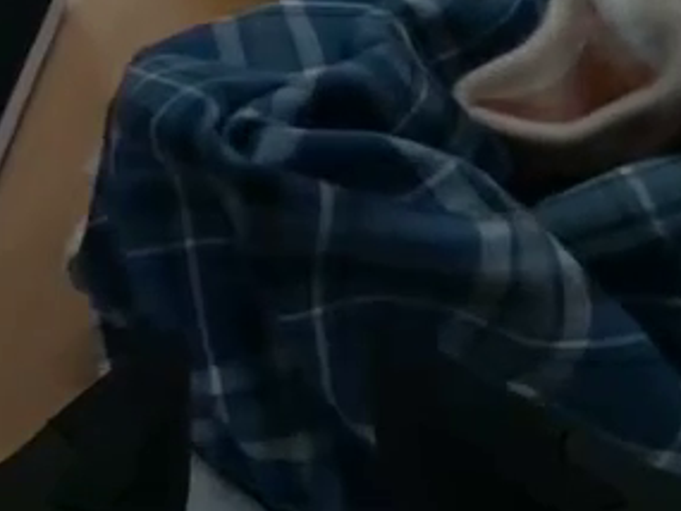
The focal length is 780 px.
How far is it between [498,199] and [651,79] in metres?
0.05

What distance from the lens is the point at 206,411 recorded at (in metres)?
0.17

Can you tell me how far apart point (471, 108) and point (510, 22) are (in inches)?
1.70

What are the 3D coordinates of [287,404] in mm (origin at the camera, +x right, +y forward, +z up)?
(-11, 160, -31)

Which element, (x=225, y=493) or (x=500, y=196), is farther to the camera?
(x=225, y=493)

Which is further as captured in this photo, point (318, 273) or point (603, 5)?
point (603, 5)

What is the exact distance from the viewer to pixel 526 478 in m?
0.07

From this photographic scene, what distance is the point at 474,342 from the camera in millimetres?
146

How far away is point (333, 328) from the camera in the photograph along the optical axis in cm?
14.1

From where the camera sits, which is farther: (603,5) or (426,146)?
(603,5)

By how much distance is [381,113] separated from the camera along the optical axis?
14.4 centimetres

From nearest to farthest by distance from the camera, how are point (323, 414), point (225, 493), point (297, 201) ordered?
point (297, 201)
point (323, 414)
point (225, 493)

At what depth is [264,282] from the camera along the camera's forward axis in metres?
0.14

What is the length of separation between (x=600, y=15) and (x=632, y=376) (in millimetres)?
74

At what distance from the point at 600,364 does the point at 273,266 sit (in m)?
0.06

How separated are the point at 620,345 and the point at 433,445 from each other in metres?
0.08

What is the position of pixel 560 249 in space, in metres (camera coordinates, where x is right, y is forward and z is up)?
(0.038, 0.145, 0.001)

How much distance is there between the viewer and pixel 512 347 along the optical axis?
147mm

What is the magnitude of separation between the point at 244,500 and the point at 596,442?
0.408ft

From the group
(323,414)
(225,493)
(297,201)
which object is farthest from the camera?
(225,493)

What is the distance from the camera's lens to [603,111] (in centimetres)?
17.3

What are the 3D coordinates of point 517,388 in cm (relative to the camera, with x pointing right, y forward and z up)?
(3.3, 15.6, -2.5)

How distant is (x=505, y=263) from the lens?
137mm
